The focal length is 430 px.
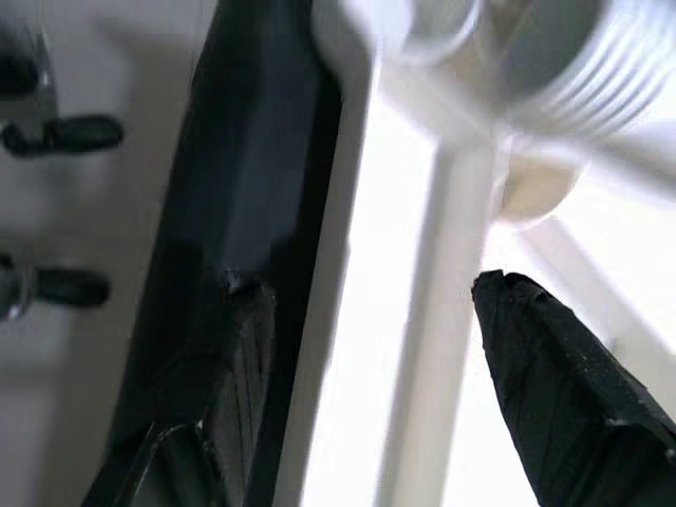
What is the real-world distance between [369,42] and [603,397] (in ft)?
0.474

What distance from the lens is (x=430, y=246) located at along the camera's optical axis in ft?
0.694

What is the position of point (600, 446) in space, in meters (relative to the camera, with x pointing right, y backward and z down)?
(0.037, -0.061, 0.028)

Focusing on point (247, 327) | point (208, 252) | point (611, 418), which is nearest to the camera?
point (611, 418)

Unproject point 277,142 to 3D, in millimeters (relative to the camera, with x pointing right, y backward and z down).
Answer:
(-27, -188, -47)

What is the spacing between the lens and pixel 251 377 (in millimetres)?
84

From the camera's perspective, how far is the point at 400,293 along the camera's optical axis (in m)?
0.206

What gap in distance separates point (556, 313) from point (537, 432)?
22 millimetres

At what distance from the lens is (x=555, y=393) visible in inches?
2.75

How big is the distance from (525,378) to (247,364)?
52 millimetres

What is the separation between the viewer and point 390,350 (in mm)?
202

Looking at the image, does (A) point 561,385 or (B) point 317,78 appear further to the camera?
(B) point 317,78

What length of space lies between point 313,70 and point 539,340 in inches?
6.26

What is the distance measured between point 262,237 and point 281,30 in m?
0.093

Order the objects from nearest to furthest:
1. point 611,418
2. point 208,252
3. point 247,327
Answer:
1. point 611,418
2. point 247,327
3. point 208,252

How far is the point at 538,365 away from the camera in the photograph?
0.075m

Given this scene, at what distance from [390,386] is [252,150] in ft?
0.407

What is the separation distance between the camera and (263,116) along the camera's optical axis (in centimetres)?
18.7

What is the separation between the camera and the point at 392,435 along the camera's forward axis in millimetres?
198

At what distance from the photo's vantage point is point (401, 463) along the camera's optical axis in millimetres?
197

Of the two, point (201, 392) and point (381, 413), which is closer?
point (201, 392)

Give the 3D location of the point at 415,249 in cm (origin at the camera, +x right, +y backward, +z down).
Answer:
(3.8, -20.9, 0.0)
